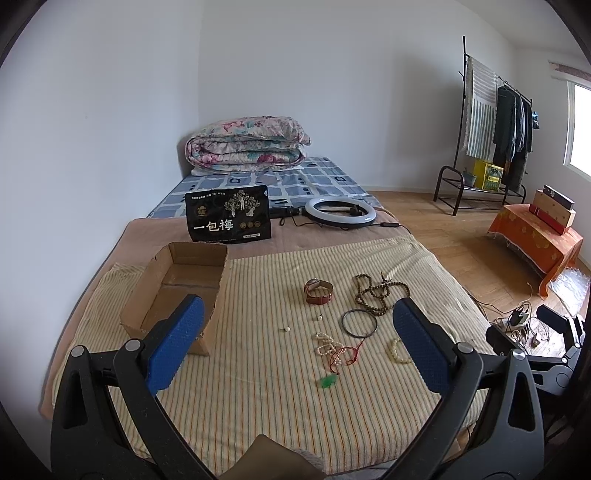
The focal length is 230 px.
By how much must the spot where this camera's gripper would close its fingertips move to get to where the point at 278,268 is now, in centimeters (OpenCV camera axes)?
(-4.3, 5.2, 40.7)

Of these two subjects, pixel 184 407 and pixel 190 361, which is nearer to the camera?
pixel 184 407

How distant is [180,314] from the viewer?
0.09m

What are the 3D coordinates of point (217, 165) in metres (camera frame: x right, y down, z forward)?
(-0.468, -0.397, 1.255)

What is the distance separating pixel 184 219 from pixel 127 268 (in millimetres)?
294

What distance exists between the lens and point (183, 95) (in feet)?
3.65

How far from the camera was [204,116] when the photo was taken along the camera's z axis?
1.51 meters

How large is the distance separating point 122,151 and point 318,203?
30.39 inches

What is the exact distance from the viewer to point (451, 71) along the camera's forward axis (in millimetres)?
1448

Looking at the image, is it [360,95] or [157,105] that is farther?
[360,95]

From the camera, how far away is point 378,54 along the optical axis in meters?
1.39

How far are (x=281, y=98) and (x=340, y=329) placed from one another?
5.543 feet

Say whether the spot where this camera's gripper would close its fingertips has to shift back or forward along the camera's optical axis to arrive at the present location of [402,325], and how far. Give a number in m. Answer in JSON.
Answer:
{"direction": "back", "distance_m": 0.038}

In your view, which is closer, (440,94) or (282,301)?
(282,301)

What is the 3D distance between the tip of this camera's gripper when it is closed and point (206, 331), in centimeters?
25.4

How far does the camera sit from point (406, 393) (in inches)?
10.34

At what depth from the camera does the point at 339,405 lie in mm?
259

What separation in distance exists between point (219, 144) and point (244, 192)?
0.79 meters

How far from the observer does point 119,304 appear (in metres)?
0.38

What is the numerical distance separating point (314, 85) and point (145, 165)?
1.38 meters

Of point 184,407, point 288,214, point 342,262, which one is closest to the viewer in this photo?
point 184,407

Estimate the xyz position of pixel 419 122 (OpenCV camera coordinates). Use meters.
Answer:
(1.166, -1.038, 1.743)

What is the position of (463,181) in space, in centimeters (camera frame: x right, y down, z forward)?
(141.2, -43.0, 151.8)

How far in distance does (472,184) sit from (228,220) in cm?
216.6

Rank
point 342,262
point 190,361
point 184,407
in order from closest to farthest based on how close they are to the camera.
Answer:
point 184,407
point 190,361
point 342,262

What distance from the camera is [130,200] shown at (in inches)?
26.85

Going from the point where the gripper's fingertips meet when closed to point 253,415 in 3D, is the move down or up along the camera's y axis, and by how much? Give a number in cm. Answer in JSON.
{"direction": "down", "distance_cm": 22.6}
